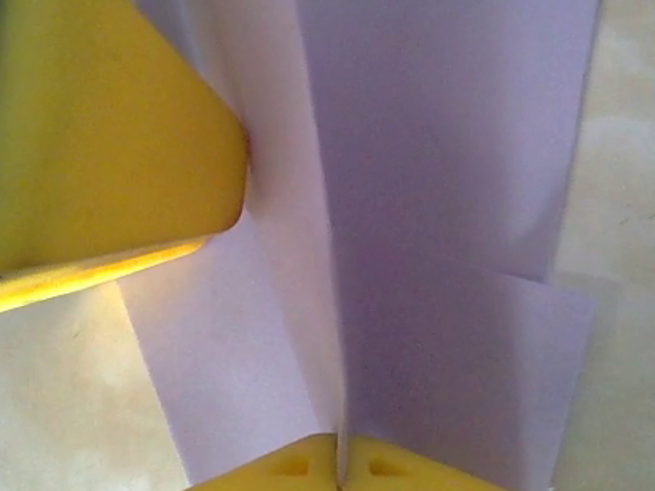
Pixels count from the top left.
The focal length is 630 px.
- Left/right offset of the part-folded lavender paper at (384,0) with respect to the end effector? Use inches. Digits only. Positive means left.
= -0.3
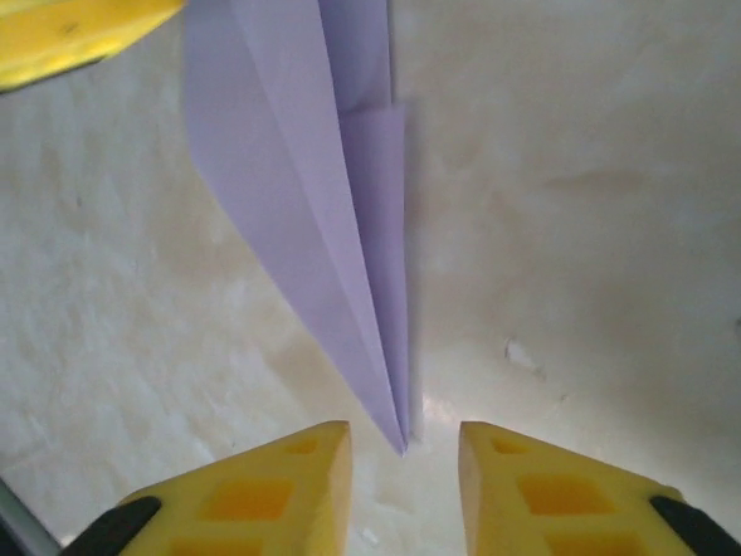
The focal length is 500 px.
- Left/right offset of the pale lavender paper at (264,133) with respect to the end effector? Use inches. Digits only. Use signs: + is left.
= +1.9
